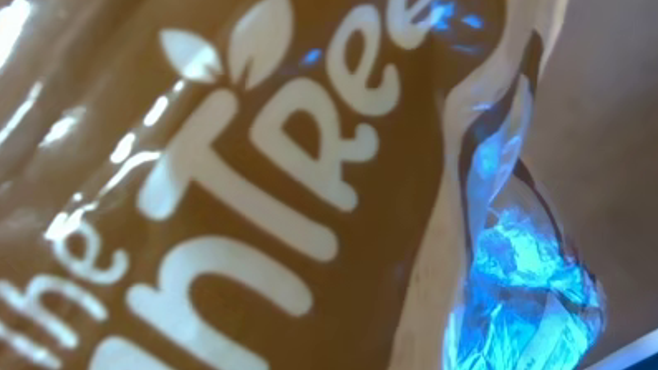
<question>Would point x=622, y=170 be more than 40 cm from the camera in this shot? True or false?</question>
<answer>false</answer>
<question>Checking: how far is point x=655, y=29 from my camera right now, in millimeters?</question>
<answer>That's 174 mm.</answer>
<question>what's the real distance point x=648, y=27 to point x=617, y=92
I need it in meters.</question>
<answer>They're about 0.027 m apart.</answer>
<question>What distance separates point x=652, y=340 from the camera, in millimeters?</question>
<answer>It's about 176 mm away.</answer>
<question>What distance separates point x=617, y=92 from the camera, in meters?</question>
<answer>It's roughly 0.193 m from the lens.</answer>
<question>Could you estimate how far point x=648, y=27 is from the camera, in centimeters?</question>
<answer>Depth: 17.5 cm.</answer>
